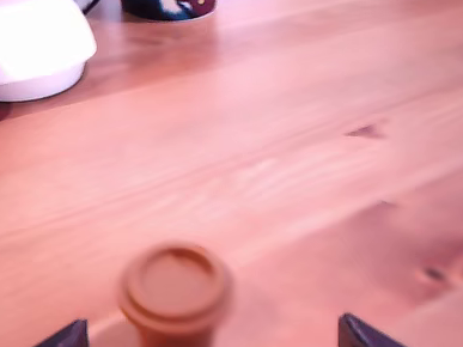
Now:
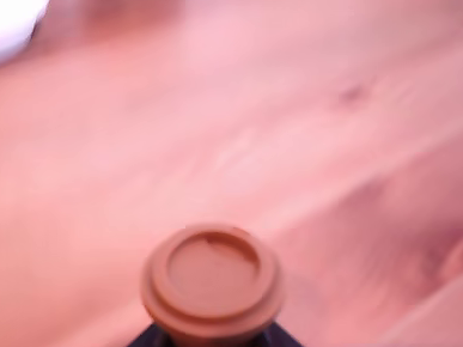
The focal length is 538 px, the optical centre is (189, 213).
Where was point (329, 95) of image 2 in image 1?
[346, 129]
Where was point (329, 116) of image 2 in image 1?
[345, 147]
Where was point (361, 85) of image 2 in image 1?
[377, 121]
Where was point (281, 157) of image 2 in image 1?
[298, 180]
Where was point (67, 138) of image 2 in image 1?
[106, 162]
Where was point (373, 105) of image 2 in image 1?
[387, 138]
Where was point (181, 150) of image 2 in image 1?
[206, 173]
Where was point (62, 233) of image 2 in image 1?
[98, 239]
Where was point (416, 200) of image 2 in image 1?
[423, 218]
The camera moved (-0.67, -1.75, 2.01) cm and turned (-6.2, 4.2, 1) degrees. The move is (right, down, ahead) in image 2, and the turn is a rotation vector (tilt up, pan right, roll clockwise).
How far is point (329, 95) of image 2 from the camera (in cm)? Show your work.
Same point in image 1: (346, 129)
Lens distortion: small
Without the rotation = (346, 129) rotated by (6.2, -4.2, -1) degrees = (305, 68)
Shift in y = 68 - 95 = -27 px
Pixels from centre = 68 - 213 = -145 px
Depth = (focal length * move down - pixels from centre * move ahead) / shift = (538 * (-1.75) - (-145) * 2.01) / (-27) = (-941.5 - (-291.45)) / (-27) = -650.05 / (-27) = 24.1 cm
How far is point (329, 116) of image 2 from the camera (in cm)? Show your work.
Same point in image 1: (345, 147)
Lens distortion: small
Without the rotation = (345, 147) rotated by (6.2, -4.2, -1) degrees = (304, 86)
Shift in y = 86 - 116 = -30 px
Pixels from centre = 86 - 213 = -127 px
Depth = (focal length * move down - pixels from centre * move ahead) / shift = (538 * (-1.75) - (-127) * 2.01) / (-30) = (-941.5 - (-255.27)) / (-30) = -686.23 / (-30) = 22.9 cm
